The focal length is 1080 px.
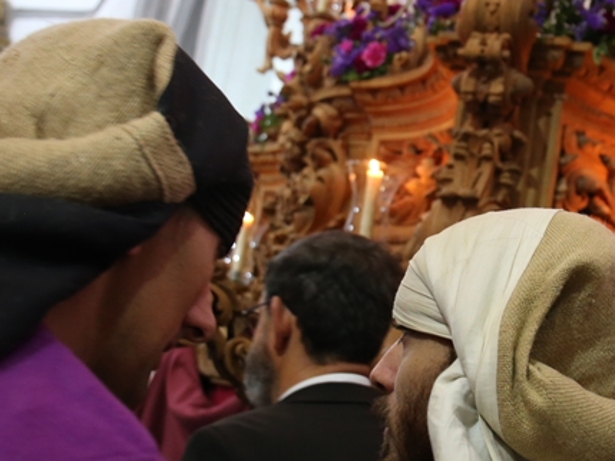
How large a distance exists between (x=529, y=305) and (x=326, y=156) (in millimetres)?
3335

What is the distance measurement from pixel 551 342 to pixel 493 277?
0.11m

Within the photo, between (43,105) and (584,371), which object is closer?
(43,105)

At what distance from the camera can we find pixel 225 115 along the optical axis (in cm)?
108

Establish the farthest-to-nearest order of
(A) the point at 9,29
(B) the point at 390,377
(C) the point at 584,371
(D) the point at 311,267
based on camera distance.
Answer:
(A) the point at 9,29 → (D) the point at 311,267 → (B) the point at 390,377 → (C) the point at 584,371

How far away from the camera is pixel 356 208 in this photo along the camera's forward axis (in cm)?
396

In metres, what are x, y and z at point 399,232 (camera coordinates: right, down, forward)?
(0.34, 0.01, 3.93)

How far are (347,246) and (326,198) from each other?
190 cm

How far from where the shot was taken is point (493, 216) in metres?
1.38

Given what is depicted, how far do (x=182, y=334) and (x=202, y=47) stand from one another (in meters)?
12.2

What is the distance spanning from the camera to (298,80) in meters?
4.84

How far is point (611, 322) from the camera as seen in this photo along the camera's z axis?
51.0 inches

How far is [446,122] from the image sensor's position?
3995mm

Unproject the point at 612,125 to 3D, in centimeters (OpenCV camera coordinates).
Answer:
(110, -38, 380)

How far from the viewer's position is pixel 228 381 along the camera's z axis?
11.5 feet

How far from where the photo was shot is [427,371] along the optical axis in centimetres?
141

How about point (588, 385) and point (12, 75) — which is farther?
point (588, 385)

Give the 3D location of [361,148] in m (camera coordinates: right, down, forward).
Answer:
(0.23, -0.34, 4.50)

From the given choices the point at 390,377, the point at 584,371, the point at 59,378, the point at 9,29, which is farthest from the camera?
the point at 9,29

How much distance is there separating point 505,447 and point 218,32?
12.1m

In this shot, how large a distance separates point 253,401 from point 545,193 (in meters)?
1.48

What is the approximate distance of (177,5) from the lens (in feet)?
51.9
